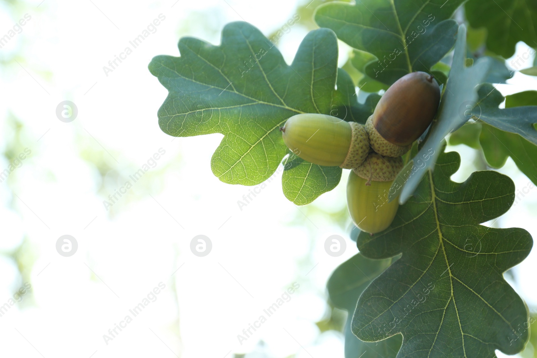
The estimated width of the brown acorn at 403,113 is 1.7 cm.
The distance between the camera and the acorn cap at 379,168 comes out to 17.6 cm.
The longest measurement of the brown acorn at 403,113 is around 3.0 cm.
The true width of the acorn at 326,140 is 1.7 cm.
At full length, the acorn cap at 379,168 measures close to 1.7 cm.
Comparing the green oak leaf at 245,96 with the acorn at 326,140, the object at greater depth is the green oak leaf.
